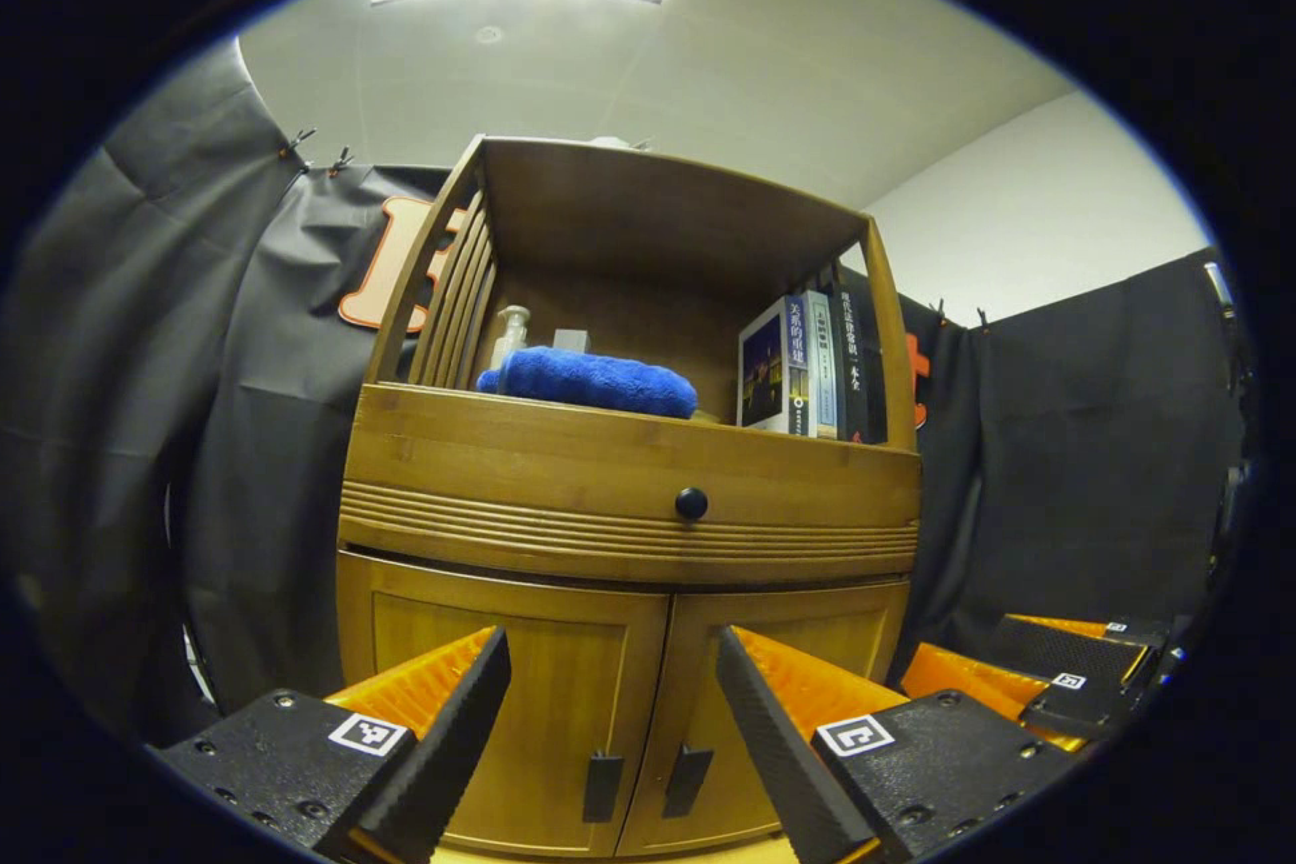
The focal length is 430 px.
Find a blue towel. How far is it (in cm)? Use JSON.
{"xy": [585, 381], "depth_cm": 35.2}
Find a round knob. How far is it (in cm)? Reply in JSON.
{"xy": [692, 502], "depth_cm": 30.7}
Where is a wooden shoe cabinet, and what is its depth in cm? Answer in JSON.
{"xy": [618, 510], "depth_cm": 30.7}
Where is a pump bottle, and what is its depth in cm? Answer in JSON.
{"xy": [509, 338], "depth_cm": 57.9}
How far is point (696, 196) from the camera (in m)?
0.512
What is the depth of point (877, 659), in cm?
32.3
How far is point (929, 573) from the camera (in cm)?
75.9
